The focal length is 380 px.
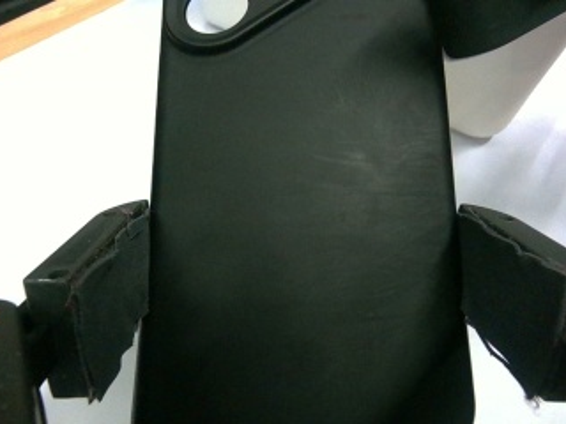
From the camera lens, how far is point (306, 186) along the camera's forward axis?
85 mm

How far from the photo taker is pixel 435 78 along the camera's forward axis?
91mm

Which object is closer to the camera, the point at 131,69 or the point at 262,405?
the point at 262,405

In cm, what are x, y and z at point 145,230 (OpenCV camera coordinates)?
(-3.0, 0.4, 8.1)

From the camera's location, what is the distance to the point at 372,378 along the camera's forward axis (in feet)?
0.26

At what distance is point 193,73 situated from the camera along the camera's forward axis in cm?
9.0

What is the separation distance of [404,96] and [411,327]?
0.05 m

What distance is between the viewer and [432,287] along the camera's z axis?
8.3 centimetres

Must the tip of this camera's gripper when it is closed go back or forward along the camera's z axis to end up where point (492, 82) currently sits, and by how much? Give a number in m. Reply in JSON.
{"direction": "forward", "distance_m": 0.112}

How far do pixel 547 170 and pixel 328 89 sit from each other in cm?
22.9

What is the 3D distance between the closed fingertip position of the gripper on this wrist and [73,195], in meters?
0.18

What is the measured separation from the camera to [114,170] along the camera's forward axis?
24.1cm

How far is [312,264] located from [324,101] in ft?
0.12

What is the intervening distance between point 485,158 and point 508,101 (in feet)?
0.13

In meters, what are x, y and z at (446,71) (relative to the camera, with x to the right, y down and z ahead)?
(0.098, -0.084, 0.233)

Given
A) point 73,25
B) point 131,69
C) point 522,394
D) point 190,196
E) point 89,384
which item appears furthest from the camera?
point 73,25

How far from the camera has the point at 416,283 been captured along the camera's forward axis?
3.27 inches

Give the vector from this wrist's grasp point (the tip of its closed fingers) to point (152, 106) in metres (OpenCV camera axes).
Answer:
(-0.101, -0.084, 0.165)

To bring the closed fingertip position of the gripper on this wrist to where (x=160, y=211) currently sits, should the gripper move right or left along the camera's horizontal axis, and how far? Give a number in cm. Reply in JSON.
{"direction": "left", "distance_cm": 3.2}

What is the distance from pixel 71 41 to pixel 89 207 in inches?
7.53

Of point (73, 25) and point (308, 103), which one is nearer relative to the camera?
point (308, 103)

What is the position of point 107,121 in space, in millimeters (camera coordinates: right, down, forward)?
(-126, -65, 268)

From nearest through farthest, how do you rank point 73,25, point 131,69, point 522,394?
point 522,394
point 131,69
point 73,25

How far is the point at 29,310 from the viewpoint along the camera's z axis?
2.30 inches

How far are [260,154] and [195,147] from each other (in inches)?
0.59

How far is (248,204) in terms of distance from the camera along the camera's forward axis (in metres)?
0.08

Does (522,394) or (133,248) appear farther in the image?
(522,394)
